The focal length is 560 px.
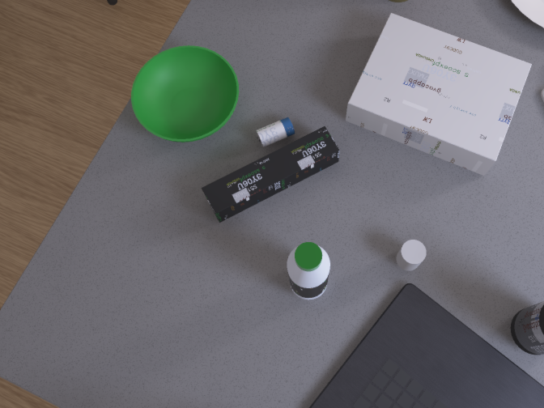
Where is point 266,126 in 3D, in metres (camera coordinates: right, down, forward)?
(-0.007, -0.109, 0.794)

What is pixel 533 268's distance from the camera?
2.395ft

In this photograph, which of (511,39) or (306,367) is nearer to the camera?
(306,367)

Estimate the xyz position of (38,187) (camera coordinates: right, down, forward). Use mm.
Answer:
(-623, -44, 1537)

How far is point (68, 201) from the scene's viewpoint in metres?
0.802

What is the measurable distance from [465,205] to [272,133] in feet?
0.941

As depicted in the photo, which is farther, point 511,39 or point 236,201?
point 511,39

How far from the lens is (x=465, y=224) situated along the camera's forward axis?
755 millimetres

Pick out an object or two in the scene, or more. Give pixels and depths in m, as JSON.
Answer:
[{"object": "box", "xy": [438, 93], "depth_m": 0.759}, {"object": "bowl", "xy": [184, 93], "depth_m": 0.840}]

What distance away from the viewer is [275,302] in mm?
739

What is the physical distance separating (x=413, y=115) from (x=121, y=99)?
1068mm

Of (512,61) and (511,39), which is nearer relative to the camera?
(512,61)

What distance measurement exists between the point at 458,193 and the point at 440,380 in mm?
252

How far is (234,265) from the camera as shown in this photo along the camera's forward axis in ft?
2.486

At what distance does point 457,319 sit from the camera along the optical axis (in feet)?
2.316

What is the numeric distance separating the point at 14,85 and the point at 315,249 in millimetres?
1352

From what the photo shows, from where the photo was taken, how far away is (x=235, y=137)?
0.817 meters

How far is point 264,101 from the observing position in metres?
0.832
